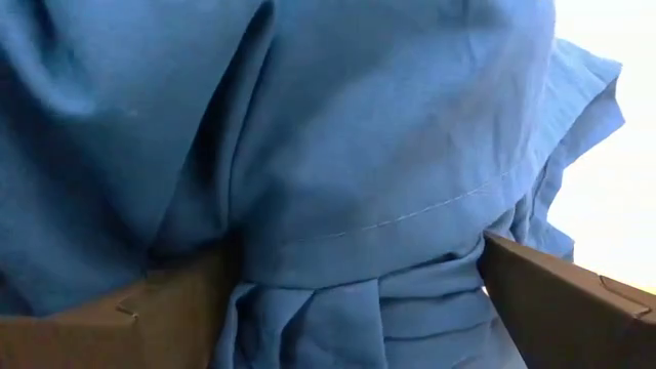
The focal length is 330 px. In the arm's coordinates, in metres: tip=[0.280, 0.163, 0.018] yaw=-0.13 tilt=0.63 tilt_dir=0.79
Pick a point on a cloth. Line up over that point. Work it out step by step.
Cloth: at (340, 128)
Where the gripper would land: (361, 245)
Offset right in the picture ≈ -0.018 m
Offset up in the picture ≈ 0.030 m
Picture right, in the arm's axes = (cos(yaw), sin(yaw)) = (cos(-0.13), sin(-0.13)) = (0.992, -0.130)
Picture up, in the arm's axes = (-sin(yaw), cos(yaw)) = (0.130, 0.992)
Move = offset right · picture right + offset up · picture up = -0.018 · (0.992, -0.130) + 0.030 · (0.130, 0.992) = (-0.014, 0.032) m
Target = tip + move = (0.280, 0.163) + (-0.014, 0.032) = (0.266, 0.195) m
Distance to move = √((-0.014)² + 0.032²) = 0.035 m
Lined up before the move (within 0.02 m)? 0.035 ≥ 0.02, so no
